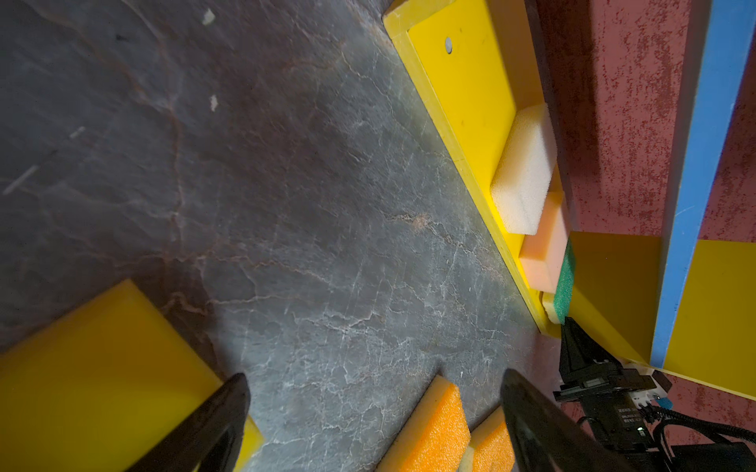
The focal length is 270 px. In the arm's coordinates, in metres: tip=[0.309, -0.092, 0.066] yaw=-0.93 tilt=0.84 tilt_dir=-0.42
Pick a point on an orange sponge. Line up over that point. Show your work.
Orange sponge: at (431, 441)
Going straight down, the gripper lands at: (292, 333)
Error right in the picture ~ 0.096 m
Error up in the picture ~ -0.102 m
Picture right, in the arm's axes = (cos(yaw), sin(yaw)) = (cos(-0.93), sin(-0.93)) = (0.598, -0.802)
Picture up, in the arm's axes = (-sin(yaw), cos(yaw)) = (0.802, 0.598)
Move = error right * picture right + error up * picture up = 0.096 * (0.598, -0.802) + (-0.102) * (0.802, 0.598) = (-0.024, -0.138) m
Goal = tip + move = (0.309, -0.092) + (-0.024, -0.138) = (0.285, -0.230) m
Distance to move = sqrt((-0.024)**2 + (-0.138)**2) = 0.140 m
Already lined up (within 0.02 m)? 0.140 >= 0.02, so no
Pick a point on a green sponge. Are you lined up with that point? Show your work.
Green sponge: at (555, 310)
Going straight down, the gripper lands at: (292, 333)
Error right in the picture ~ 0.389 m
Error up in the picture ~ -0.079 m (measured parallel to the ground, though from here the point appears above the landing spot)
Picture right, in the arm's axes = (cos(yaw), sin(yaw)) = (cos(-0.93), sin(-0.93)) = (0.598, -0.802)
Picture up, in the arm's axes = (-sin(yaw), cos(yaw)) = (0.802, 0.598)
Move = error right * picture right + error up * picture up = 0.389 * (0.598, -0.802) + (-0.079) * (0.802, 0.598) = (0.169, -0.359) m
Goal = tip + move = (0.309, -0.092) + (0.169, -0.359) = (0.478, -0.451) m
Distance to move = sqrt(0.169**2 + (-0.359)**2) = 0.397 m
Lined up (within 0.02 m)? 0.397 >= 0.02, so no
